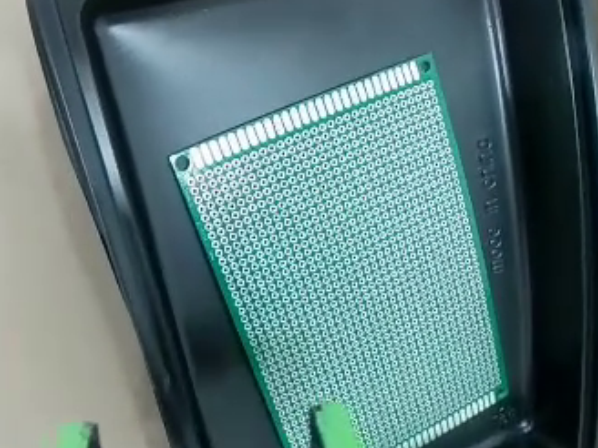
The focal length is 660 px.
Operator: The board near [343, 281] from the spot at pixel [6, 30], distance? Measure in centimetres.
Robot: That's roughly 11.2 centimetres.
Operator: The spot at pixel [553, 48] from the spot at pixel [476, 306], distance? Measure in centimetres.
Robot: That's roughly 8.4 centimetres.
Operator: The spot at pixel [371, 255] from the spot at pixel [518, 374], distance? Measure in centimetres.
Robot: That's roughly 7.8 centimetres.
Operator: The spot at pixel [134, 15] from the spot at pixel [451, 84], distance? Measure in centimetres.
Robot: That's roughly 9.1 centimetres.
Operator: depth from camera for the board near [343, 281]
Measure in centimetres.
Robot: Estimated at 18.6 centimetres.
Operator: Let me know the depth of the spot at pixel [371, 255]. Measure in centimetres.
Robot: It's about 18.8 centimetres away.
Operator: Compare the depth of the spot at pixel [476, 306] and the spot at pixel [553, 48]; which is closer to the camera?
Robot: the spot at pixel [553, 48]
